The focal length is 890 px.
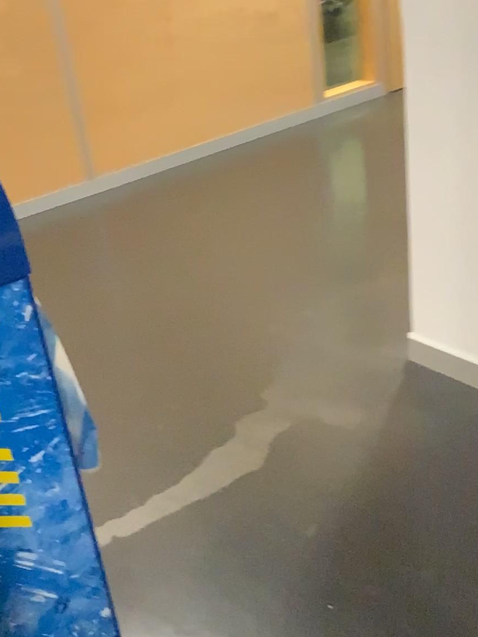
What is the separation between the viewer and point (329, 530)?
209cm

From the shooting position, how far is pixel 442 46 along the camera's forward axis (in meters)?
2.24

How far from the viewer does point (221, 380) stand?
2.79 m

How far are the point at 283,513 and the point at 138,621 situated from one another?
468 mm

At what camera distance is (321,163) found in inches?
185

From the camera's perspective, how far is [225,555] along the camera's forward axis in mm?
2051

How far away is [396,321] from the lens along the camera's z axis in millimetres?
3026

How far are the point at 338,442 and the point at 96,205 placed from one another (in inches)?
99.0

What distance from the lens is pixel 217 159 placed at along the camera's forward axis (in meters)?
5.03

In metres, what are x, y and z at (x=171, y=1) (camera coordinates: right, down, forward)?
(-0.37, -1.73, 4.89)

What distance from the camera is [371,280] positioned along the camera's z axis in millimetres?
3345

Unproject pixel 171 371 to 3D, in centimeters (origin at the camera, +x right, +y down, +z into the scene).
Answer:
(-22, 17, 287)

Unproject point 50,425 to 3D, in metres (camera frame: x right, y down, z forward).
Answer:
(-0.35, 0.20, 1.64)

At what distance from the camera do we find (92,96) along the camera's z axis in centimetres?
471
